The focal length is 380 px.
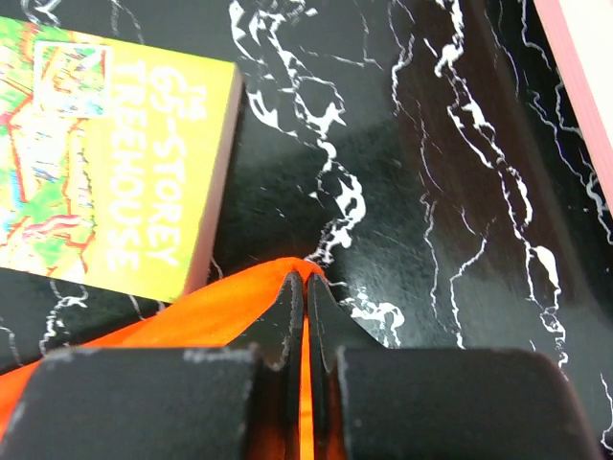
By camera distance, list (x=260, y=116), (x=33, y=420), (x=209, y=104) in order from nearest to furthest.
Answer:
1. (x=33, y=420)
2. (x=209, y=104)
3. (x=260, y=116)

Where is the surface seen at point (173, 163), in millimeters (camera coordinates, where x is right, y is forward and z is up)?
(-71, 194, 37)

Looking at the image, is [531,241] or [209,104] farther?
[531,241]

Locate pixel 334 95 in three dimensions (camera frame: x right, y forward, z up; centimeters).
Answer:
(1.4, 22.2, 8.2)

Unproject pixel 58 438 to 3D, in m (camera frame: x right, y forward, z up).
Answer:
(-0.020, 0.029, -0.016)

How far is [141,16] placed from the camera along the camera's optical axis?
0.719 feet

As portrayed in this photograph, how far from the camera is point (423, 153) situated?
0.732 ft

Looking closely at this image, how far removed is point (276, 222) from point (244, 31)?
0.115 metres

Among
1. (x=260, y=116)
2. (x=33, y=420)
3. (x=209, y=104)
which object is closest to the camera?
(x=33, y=420)

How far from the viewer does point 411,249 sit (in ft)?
0.735

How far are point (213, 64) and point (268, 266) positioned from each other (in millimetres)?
111

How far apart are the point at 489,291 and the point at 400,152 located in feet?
0.326

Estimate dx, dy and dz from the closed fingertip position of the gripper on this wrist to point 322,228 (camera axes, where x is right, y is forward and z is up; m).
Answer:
(0.009, 0.074, 0.023)

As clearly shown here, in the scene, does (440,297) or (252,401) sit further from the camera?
(440,297)

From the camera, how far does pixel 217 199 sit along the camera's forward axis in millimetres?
213

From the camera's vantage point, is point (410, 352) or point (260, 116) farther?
point (260, 116)

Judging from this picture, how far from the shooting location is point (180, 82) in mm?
195

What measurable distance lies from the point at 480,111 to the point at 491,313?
12.2cm

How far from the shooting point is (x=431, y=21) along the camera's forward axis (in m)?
0.222

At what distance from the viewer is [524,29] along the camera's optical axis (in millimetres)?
223

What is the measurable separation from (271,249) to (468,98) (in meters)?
0.149

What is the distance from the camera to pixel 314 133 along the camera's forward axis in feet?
0.729

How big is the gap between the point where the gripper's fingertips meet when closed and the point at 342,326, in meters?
0.058

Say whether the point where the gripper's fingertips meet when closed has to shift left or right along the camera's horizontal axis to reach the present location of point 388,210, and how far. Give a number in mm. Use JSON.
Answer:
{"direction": "right", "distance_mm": 48}

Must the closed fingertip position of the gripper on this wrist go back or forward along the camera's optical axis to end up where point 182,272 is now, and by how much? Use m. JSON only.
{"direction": "forward", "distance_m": 0.041}

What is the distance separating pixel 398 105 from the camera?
22.2 centimetres

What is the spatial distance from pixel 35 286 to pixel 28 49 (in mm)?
131
